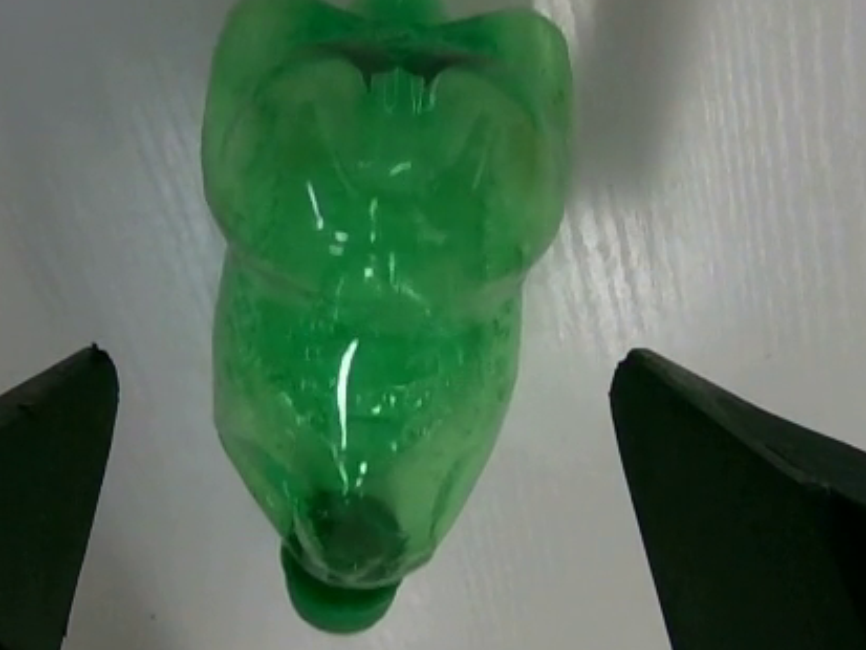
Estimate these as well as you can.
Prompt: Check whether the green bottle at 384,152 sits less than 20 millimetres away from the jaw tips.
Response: no

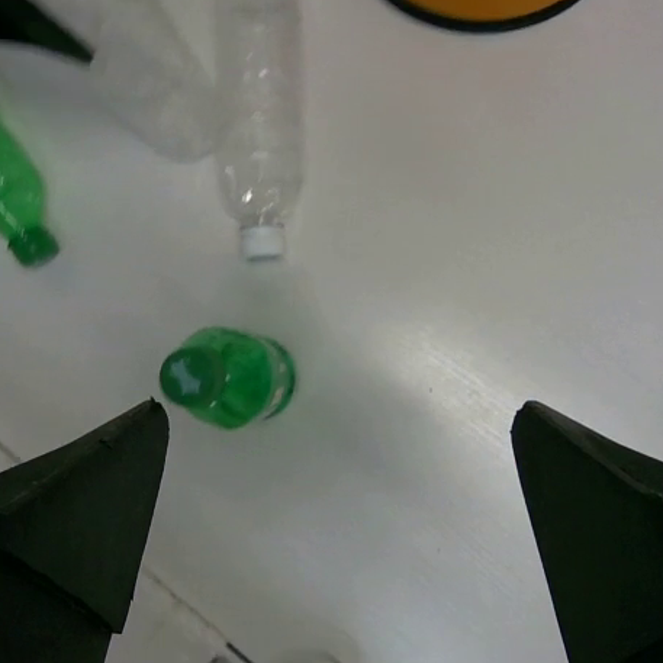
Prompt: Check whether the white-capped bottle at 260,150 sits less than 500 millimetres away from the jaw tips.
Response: yes

